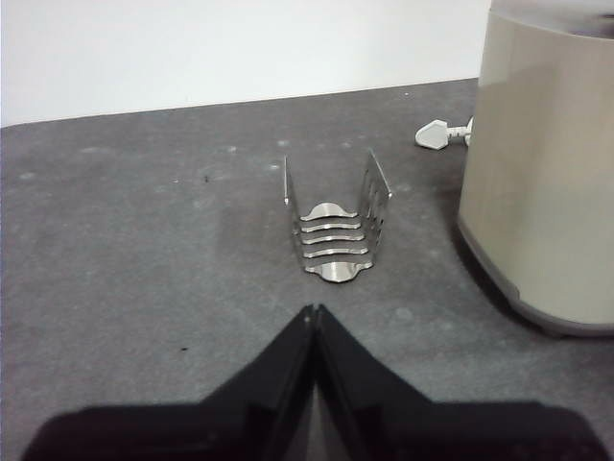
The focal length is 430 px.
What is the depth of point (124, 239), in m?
0.39
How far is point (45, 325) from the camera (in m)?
0.30
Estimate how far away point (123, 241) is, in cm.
38.5
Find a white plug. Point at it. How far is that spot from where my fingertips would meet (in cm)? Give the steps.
Where the fingertips would meet: pixel (313, 319), depth ≈ 13.3 cm
White plug: pixel (434, 134), depth ≈ 51.4 cm
Forward = object depth − fingertip depth = 51.4 − 13.3 = 38.1 cm
Right of the fingertips ≈ 14.1 cm
Down from the fingertips ≈ -14.0 cm
Straight-line distance = √(forward² + right² + down²) = √(38.1² + 14.1² + (-14.0)²) = 43.0 cm
